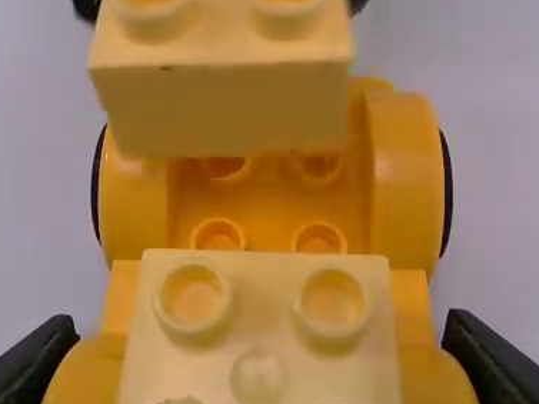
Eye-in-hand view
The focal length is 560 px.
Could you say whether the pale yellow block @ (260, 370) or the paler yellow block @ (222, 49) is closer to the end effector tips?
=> The pale yellow block.
